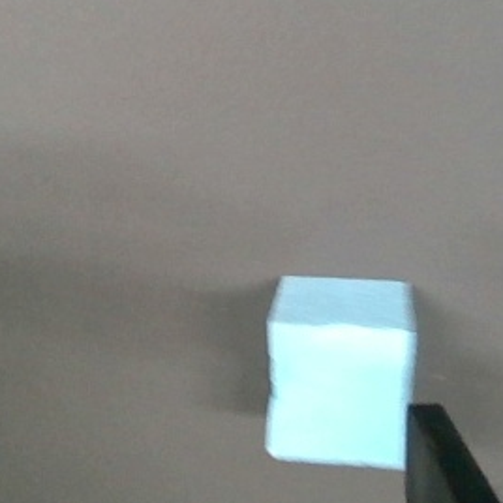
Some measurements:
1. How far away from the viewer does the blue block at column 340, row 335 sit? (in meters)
Looks like 0.294 meters.
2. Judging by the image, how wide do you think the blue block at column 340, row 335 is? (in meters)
Roughly 0.057 meters.
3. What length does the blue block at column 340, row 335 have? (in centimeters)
Around 8.2 centimeters long.
